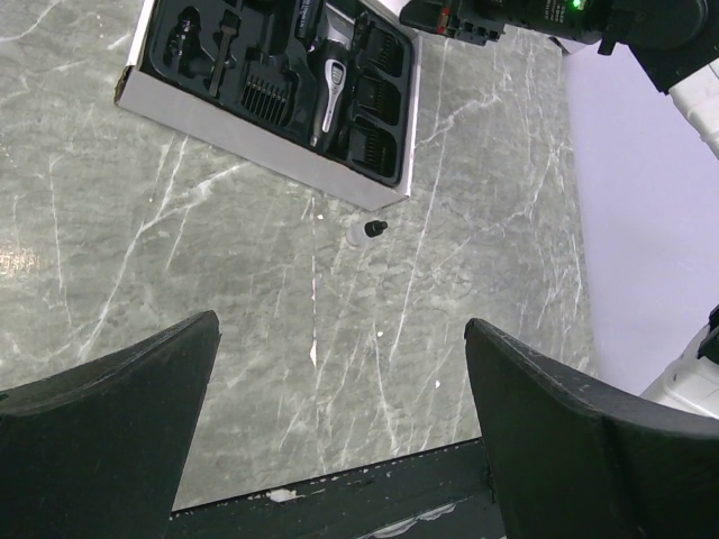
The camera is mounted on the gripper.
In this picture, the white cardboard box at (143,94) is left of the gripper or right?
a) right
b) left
b
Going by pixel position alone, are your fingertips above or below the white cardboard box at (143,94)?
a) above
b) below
b
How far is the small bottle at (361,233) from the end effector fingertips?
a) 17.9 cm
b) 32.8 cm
b
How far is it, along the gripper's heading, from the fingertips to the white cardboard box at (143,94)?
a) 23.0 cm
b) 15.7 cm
a
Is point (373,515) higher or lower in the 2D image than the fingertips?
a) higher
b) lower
b
